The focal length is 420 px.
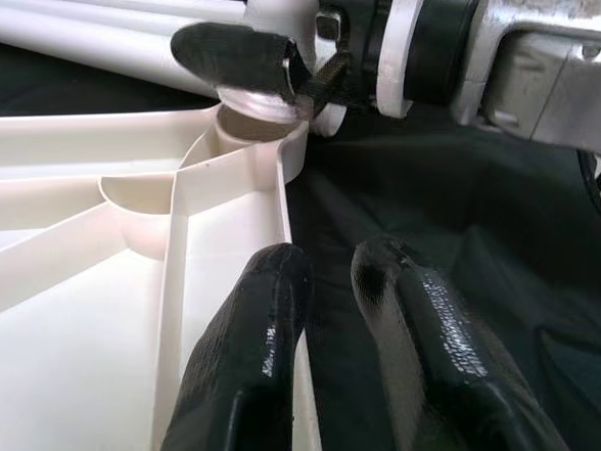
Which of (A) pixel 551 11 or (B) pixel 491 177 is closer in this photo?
(A) pixel 551 11

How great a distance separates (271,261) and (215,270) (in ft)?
0.378

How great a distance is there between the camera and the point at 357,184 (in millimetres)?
255

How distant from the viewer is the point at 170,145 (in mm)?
239

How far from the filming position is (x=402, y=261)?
0.081 metres

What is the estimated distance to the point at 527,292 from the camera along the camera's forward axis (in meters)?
0.211

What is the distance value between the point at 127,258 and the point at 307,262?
0.133 metres

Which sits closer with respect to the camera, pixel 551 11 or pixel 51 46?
pixel 551 11

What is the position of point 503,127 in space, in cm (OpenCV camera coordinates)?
(8.3, -4.0, 17.2)

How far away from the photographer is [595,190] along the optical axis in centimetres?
21.5

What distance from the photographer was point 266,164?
21.9cm

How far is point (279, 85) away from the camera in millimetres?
159

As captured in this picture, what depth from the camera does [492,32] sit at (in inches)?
5.88

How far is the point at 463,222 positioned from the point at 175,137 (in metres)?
0.171

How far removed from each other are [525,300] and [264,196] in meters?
0.143

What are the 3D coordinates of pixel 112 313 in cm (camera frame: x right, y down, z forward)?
(-8.1, 3.8, 17.7)

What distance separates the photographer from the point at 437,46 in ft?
0.517

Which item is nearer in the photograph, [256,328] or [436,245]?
[256,328]

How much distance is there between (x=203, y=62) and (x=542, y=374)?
20.0cm

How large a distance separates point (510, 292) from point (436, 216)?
5.7 centimetres

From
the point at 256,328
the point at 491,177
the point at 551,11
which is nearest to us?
the point at 256,328

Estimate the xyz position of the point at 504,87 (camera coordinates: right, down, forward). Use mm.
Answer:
(78, -53, 161)

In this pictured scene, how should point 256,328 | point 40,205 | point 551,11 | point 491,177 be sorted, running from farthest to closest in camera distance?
point 491,177, point 40,205, point 551,11, point 256,328
